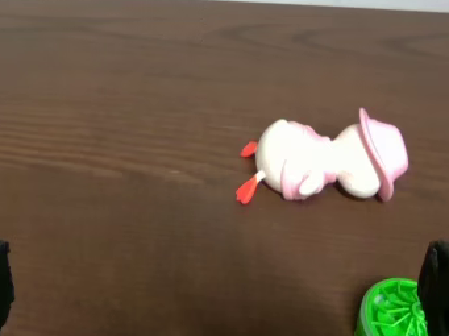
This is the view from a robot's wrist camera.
Input: How close are the fingertips to the pink duck toy at column 304, row 160, distance-wise, in m?
Output: 0.213 m
Input: Gripper needs to face the green round toy at column 393, row 320. What's the shift across and up/down, in m?
Output: right: 0.095 m, then down: 0.121 m
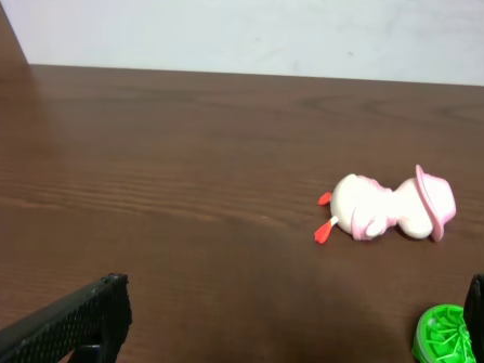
Input: How close are the fingertips to the green round toy at column 443, row 339, distance-wise, in m?
Output: 0.173 m
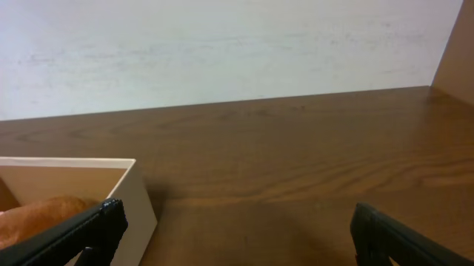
Input: How close are the fingertips to the brown plush toy, distance-wise, in m?
Output: 0.219 m
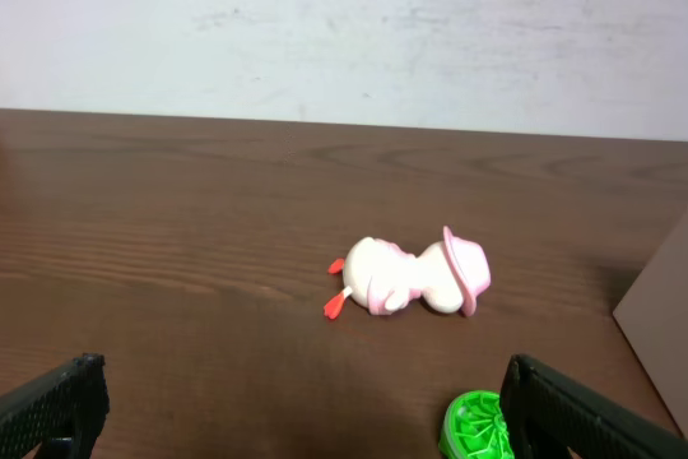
Input: How close are the fingertips to the green round toy at column 475, row 429, distance-wise, in m?
Output: 0.174 m
